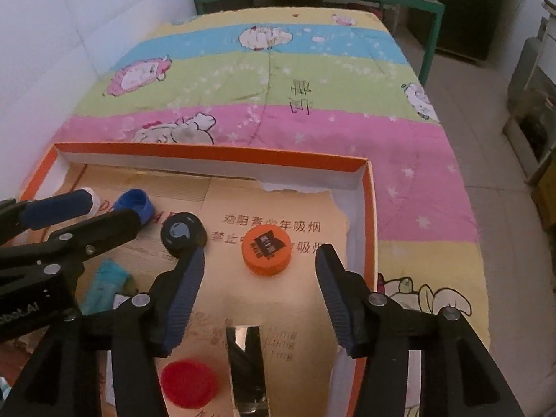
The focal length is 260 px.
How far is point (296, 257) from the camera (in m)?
0.151
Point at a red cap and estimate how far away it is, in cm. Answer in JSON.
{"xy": [188, 383], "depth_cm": 10.3}
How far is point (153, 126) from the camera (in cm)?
24.5
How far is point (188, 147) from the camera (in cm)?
17.7
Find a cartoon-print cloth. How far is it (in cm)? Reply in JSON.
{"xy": [318, 80], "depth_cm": 26.8}
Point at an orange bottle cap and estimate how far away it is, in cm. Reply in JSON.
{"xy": [267, 246], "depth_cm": 14.6}
